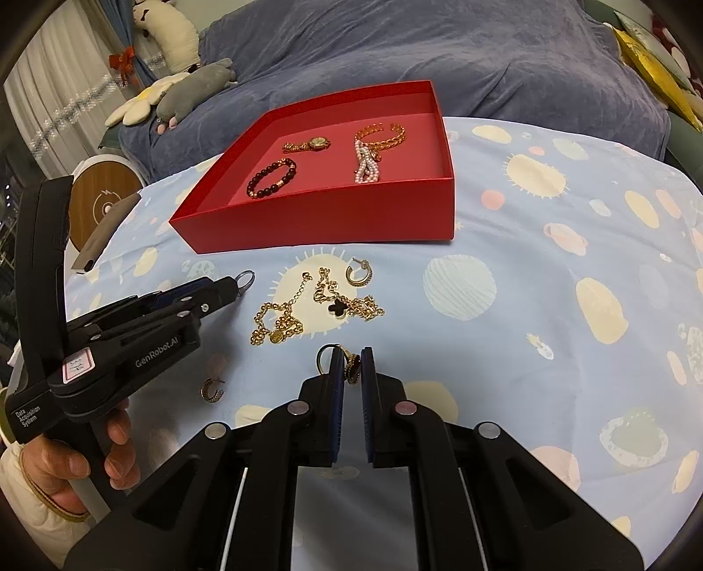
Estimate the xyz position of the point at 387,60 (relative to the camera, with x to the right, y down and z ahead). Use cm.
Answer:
(10.2, -64.1, 57.0)

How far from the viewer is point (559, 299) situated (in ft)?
0.43

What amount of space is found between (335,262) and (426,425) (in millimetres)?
138

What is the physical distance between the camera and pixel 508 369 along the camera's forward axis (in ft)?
0.40

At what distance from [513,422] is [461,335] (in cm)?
5.7

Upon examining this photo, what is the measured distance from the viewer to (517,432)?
0.334 ft

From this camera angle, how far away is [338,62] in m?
0.66

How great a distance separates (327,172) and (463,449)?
0.26 meters

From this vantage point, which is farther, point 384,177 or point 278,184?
point 278,184

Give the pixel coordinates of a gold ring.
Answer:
(351, 366)

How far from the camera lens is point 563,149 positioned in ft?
0.69

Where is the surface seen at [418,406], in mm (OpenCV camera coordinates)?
(21, 38, 78)

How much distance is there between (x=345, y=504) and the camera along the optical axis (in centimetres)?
10.2

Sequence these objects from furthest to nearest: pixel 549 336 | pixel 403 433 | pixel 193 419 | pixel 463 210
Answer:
pixel 463 210, pixel 193 419, pixel 549 336, pixel 403 433

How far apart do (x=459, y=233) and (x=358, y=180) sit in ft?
0.33

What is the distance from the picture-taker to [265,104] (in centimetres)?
68.5

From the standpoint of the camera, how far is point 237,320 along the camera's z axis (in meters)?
0.18

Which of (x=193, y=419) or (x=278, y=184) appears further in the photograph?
(x=278, y=184)
